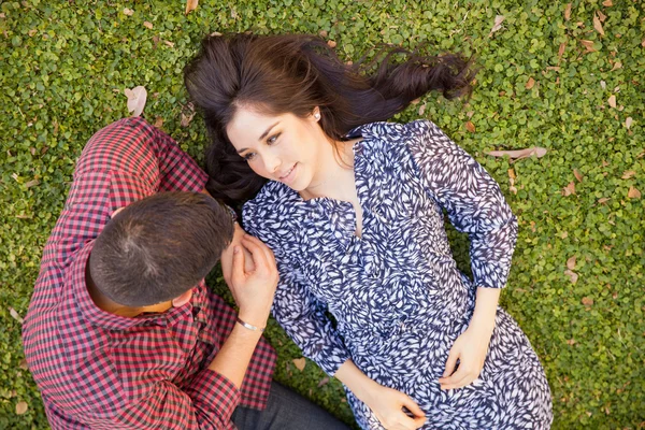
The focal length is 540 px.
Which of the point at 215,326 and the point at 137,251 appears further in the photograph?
the point at 215,326

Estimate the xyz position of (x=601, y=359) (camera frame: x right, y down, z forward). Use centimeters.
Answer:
(208, 108, 401)

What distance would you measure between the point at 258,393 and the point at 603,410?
2608mm

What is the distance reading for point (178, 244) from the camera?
2.20 metres

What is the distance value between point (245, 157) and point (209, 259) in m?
0.76

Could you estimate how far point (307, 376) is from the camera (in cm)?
406

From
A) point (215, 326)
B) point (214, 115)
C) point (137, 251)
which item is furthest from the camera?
point (215, 326)

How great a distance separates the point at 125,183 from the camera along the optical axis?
273 cm

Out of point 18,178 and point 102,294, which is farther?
point 18,178

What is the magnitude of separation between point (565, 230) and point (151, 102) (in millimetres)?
3062

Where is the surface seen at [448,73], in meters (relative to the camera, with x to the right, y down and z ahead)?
(0.83, -0.93, 3.55)

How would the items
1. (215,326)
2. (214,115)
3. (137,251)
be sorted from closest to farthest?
(137,251) < (214,115) < (215,326)

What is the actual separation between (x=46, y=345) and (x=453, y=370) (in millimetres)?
2249

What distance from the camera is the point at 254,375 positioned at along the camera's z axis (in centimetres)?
363

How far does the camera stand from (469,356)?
3174 millimetres

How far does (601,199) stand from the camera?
386cm

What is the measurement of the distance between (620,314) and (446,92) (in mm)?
2091

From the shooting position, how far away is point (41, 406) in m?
3.86

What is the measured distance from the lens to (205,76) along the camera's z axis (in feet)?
9.56

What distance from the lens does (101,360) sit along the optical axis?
8.39 ft

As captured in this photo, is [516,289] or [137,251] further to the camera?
[516,289]

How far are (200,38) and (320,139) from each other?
4.13 ft

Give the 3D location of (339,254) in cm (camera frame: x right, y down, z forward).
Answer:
(10, 22, 309)
